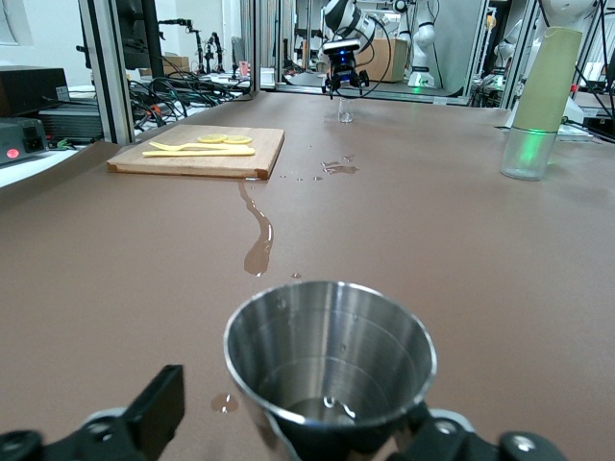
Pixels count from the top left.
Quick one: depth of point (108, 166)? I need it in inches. Close to 21.4 in.
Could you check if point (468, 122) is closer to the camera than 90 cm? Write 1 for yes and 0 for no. 0
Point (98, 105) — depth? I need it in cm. Depth: 63.2 cm.
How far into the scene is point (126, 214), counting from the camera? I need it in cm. Roughly 41.4 cm from the viewpoint.
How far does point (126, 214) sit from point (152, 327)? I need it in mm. Somewhere around 209 mm.
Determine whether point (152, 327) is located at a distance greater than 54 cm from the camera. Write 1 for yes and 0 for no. 0
